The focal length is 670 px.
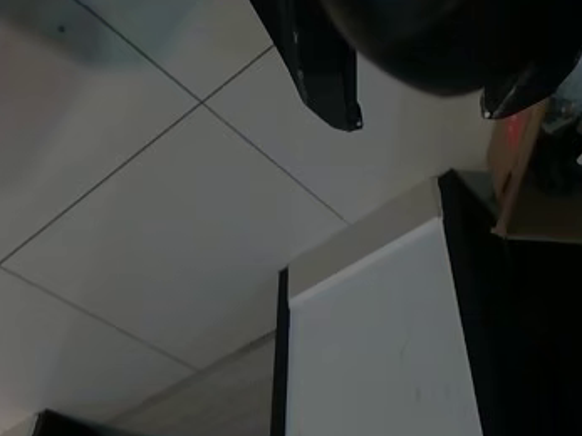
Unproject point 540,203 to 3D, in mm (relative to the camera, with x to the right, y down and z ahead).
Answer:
(323, -18, 816)

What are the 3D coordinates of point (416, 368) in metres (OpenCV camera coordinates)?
(0.151, 0.179, 0.773)

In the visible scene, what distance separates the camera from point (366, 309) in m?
0.890

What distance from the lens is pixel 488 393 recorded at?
0.673 metres

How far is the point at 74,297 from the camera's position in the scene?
3.674 feet

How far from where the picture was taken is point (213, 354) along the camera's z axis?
1213 mm

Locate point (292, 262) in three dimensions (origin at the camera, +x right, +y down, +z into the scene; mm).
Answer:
(5, 70, 1044)

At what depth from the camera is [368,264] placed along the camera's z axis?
0.933 m

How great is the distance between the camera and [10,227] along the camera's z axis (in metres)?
1.017

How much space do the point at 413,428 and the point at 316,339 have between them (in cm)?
23.1

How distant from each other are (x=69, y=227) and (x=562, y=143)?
71.2 centimetres

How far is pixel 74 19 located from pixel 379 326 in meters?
0.531

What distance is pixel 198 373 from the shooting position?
1.253 meters

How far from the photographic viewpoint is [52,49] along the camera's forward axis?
818mm

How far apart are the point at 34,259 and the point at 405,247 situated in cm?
57.7

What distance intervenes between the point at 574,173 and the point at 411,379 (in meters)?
0.331

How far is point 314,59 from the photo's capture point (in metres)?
0.082

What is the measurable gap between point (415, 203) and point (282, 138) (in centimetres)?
21.0
